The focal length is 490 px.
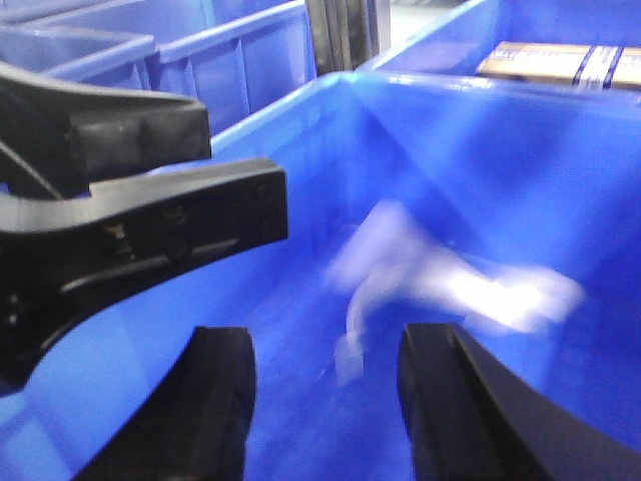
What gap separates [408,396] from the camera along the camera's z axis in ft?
0.321

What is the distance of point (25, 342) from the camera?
9.9cm

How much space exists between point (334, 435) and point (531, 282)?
8.80 inches

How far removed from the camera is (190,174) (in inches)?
4.65

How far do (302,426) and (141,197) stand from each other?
0.921 feet

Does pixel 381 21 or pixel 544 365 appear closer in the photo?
pixel 544 365

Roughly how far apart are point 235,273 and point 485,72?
0.500m

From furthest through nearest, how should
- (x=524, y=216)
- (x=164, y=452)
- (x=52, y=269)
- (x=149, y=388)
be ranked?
(x=524, y=216) → (x=149, y=388) → (x=52, y=269) → (x=164, y=452)

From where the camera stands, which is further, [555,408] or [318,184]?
[318,184]

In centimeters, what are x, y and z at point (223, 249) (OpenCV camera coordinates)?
(-2.4, 0.6, 12.6)

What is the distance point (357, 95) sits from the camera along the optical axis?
454 millimetres

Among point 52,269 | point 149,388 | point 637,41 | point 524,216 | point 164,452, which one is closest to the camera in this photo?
point 164,452

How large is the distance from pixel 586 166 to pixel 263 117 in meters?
0.250

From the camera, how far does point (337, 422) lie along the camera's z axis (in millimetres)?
344

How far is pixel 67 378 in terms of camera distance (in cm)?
28.2

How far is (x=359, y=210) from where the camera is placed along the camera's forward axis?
522 mm

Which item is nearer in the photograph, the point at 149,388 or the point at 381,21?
the point at 149,388

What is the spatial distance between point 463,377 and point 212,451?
0.153 feet

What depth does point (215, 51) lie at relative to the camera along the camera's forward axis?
643 millimetres

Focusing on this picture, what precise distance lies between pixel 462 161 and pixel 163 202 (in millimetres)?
368

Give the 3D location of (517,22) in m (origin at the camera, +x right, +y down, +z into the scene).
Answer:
(0.309, -0.316, 0.778)

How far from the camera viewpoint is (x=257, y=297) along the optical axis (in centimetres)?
43.1

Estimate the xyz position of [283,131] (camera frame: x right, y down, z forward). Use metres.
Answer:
(-0.028, -0.075, 0.399)
